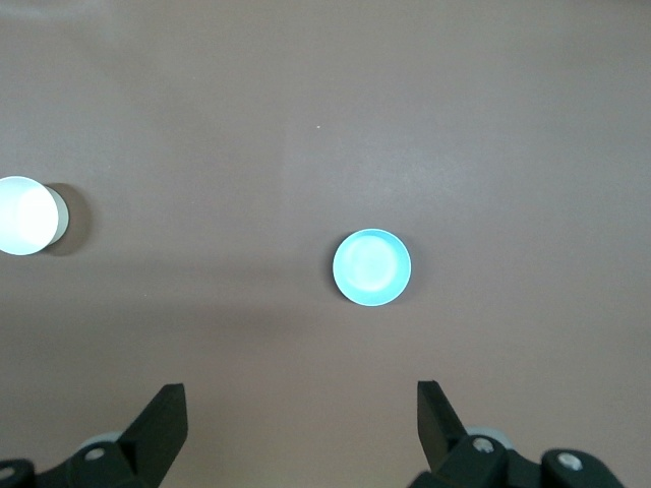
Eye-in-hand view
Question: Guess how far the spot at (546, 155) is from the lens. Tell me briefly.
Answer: Depth: 63.8 centimeters.

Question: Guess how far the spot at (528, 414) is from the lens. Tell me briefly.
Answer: Depth: 67.2 centimeters.

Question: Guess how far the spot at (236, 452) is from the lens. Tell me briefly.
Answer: Depth: 67.8 centimeters.

